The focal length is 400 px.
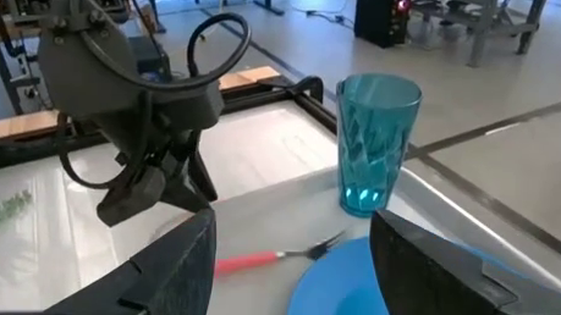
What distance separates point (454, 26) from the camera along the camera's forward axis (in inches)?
141.93

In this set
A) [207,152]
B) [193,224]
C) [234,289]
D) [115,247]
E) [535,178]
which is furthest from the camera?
[535,178]

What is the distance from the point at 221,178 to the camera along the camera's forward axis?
0.553 meters

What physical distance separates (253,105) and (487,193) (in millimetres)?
1446

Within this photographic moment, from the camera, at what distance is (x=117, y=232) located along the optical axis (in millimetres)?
465

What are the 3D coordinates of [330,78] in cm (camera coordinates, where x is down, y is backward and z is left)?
(-55.4, -281.4, -35.0)

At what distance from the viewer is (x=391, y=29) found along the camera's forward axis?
10.808 ft

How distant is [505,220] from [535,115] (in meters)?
1.047

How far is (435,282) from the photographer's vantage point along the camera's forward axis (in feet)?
0.243

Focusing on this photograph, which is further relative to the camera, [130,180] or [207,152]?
[207,152]

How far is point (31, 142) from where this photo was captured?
602 millimetres

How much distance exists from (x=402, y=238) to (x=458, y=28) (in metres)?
4.020

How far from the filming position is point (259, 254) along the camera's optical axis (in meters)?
0.432

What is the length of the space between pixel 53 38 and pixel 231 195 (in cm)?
32.0

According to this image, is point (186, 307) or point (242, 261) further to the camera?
point (242, 261)

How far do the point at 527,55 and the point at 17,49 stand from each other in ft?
11.011

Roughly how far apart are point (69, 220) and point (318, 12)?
4019 millimetres

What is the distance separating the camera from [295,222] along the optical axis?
1.567ft

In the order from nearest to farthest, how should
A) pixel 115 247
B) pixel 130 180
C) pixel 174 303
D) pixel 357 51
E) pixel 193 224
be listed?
pixel 174 303 → pixel 193 224 → pixel 130 180 → pixel 115 247 → pixel 357 51

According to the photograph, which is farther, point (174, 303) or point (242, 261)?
point (242, 261)

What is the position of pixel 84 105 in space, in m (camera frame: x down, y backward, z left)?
(-0.034, -0.252, 0.127)

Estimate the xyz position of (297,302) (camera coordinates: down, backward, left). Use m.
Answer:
(0.132, -0.361, -0.015)

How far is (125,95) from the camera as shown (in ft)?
0.872
